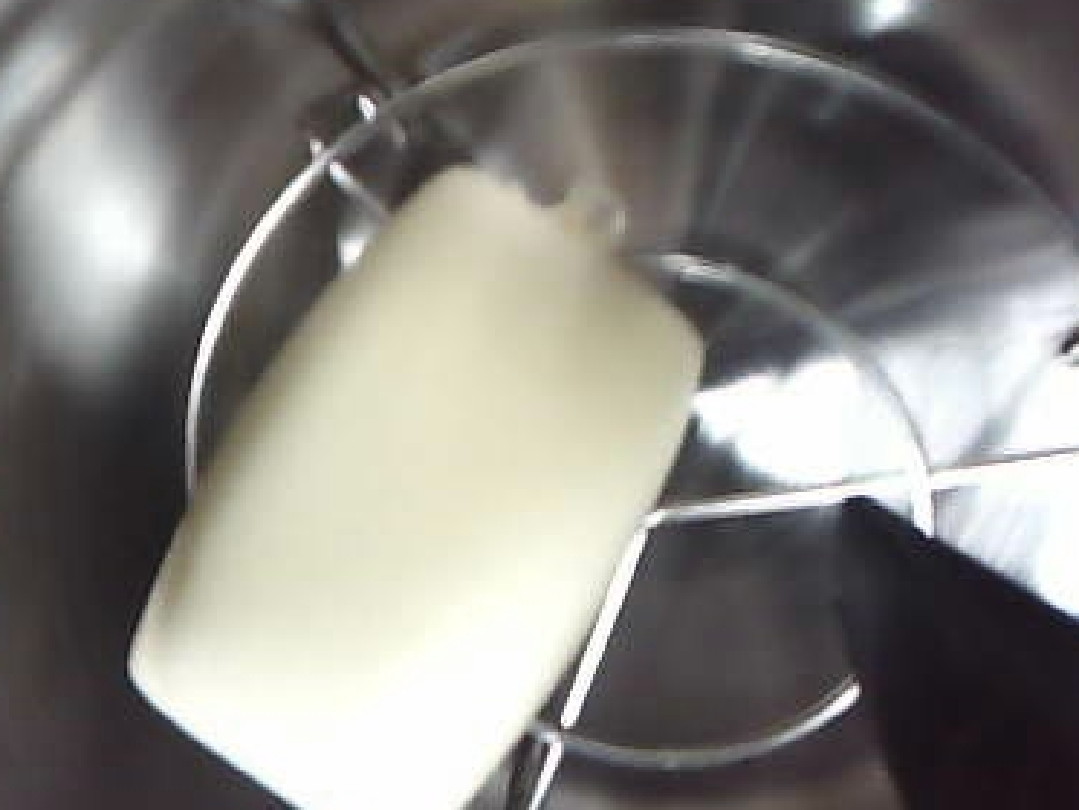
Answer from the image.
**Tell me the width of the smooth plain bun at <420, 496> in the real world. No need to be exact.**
The physical width of the smooth plain bun at <420, 496> comes out to 0.04 m.

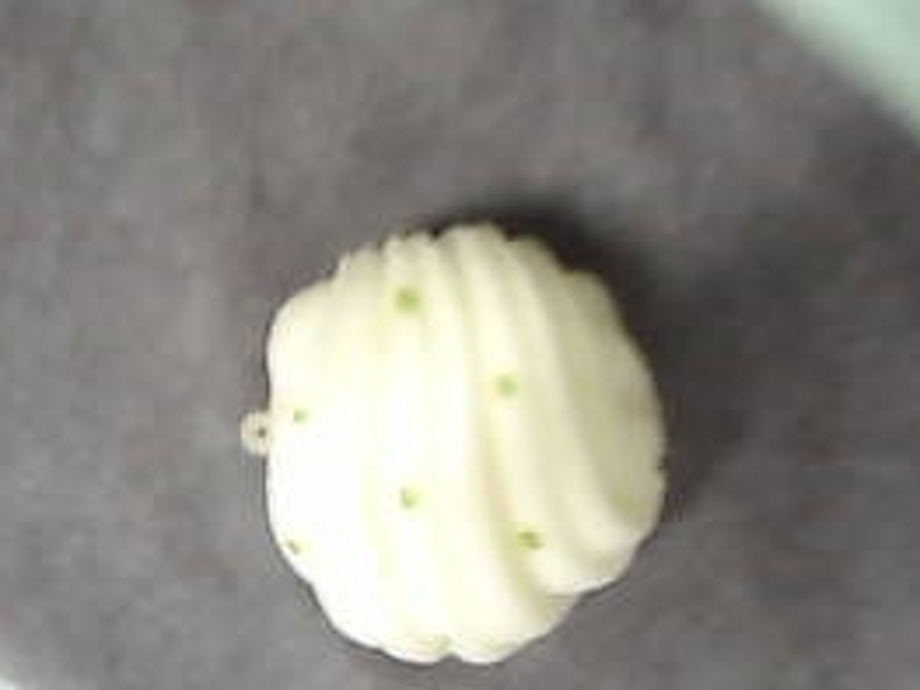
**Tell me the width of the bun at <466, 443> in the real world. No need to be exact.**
The physical width of the bun at <466, 443> comes out to 0.05 m.

